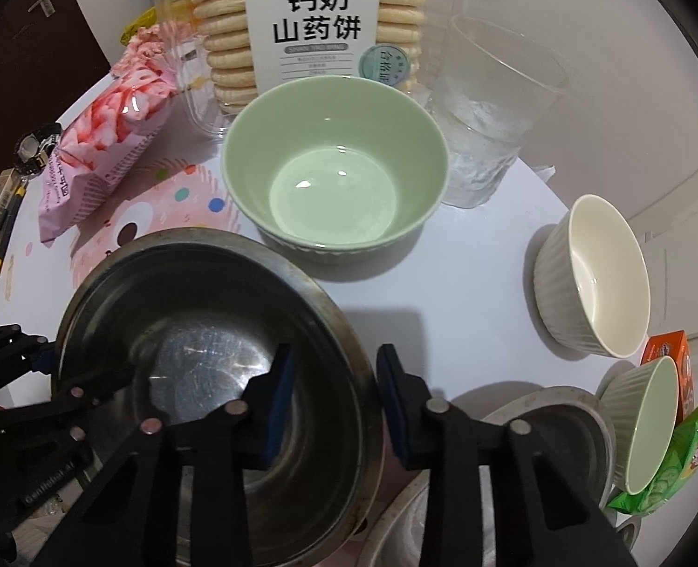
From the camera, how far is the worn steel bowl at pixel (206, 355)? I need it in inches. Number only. 6
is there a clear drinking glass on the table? Yes, there is
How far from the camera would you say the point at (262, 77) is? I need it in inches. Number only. 6
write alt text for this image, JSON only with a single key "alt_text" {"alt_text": "Robot gripper over a white table with bowls, a clear glass and packaged snacks"}
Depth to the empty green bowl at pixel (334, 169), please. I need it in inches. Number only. 7
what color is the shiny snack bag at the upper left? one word Pink
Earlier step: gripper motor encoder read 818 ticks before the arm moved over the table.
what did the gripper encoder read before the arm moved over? 818 ticks
